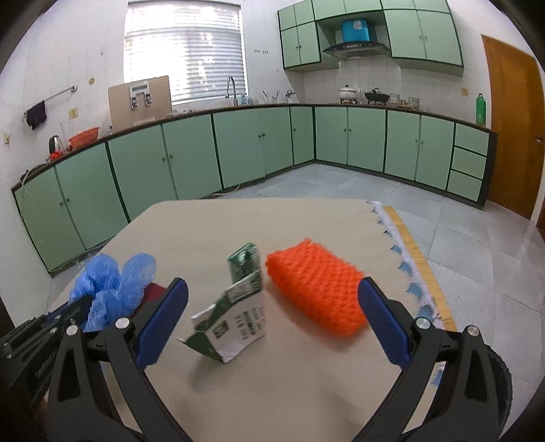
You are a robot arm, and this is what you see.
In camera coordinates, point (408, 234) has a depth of 30.1 cm.
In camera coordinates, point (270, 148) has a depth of 201.0 cm.
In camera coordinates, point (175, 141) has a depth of 136.0 cm.
